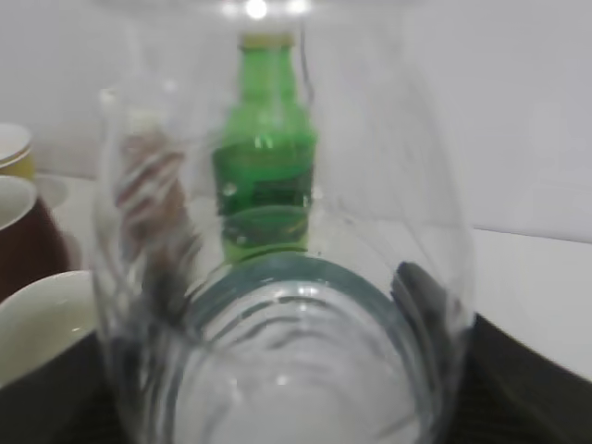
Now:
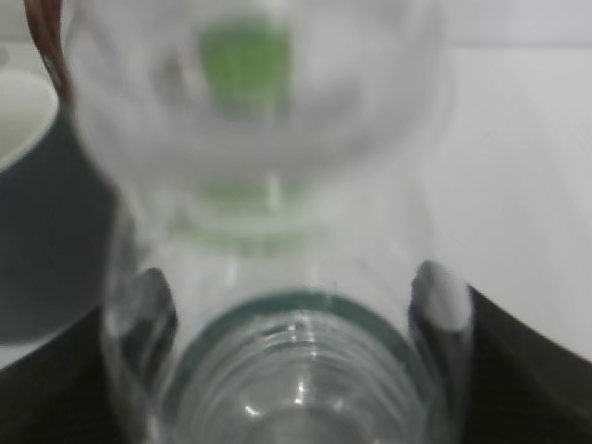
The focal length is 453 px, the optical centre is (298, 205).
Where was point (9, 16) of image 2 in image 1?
[80, 159]
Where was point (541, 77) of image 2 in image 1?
[505, 264]
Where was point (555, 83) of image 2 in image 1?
[515, 271]
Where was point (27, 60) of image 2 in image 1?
[92, 202]
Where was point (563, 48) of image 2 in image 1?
[525, 236]
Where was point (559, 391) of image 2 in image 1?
on the gripper
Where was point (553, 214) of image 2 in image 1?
hidden
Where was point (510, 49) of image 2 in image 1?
[482, 233]
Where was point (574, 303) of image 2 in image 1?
out of view
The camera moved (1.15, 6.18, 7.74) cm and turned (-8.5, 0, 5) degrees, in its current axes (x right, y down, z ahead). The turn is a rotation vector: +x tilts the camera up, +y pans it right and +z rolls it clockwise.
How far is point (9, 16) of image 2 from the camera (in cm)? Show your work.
Same point in image 1: (80, 159)
Lens distortion: small
Without the rotation = (80, 159) rotated by (8.5, 0, -5) degrees = (69, 110)
Parallax in y = 110 − 16 = 94 px
Pixels from centre = 110 − 205 = -95 px
Depth = (focal length × move down − pixels from centre × move ahead) / parallax = (453 × 6.18 − (-95) × 7.74) / 94 = (2799.54 − (-735.3)) / 94 = 3534.84 / 94 = 37.6 cm
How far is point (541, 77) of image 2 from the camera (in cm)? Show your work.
Same point in image 1: (505, 264)
Lens distortion: small
Without the rotation = (505, 264) rotated by (8.5, 0, -5) degrees = (505, 178)
Parallax in y = 178 − 77 = 101 px
Pixels from centre = 178 − 205 = -27 px
Depth = (focal length × move down − pixels from centre × move ahead) / parallax = (453 × 6.18 − (-27) × 7.74) / 101 = (2799.54 − (-208.98)) / 101 = 3008.52 / 101 = 29.8 cm
